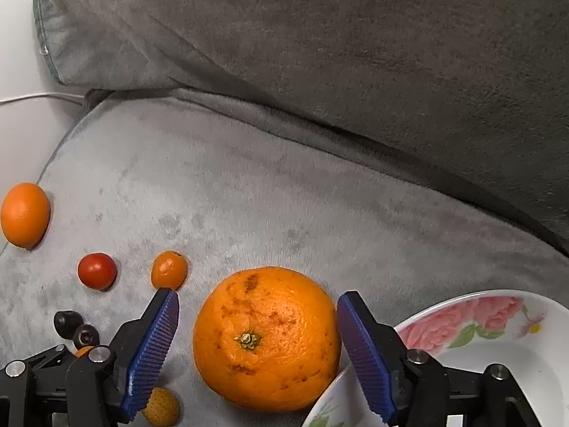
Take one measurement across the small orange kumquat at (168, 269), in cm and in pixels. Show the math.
Actual size ≈ 2.5 cm
Edge pixels: (151, 268), (188, 272)
Size in the image = √((188 - 151)² + (272 - 268)²) = 37 px
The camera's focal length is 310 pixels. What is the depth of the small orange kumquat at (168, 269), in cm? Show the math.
Distance from the camera = focal length × actual size / size in the image = 310 × 2.5 / 37 = 20.9 cm
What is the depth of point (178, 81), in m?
0.260
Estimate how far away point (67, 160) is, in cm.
32.6
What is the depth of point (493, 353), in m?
0.106
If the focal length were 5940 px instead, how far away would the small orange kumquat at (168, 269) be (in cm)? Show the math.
Distance from the camera = focal length × actual size / size in the image = 5940 × 2.5 / 37 = 401.4 cm
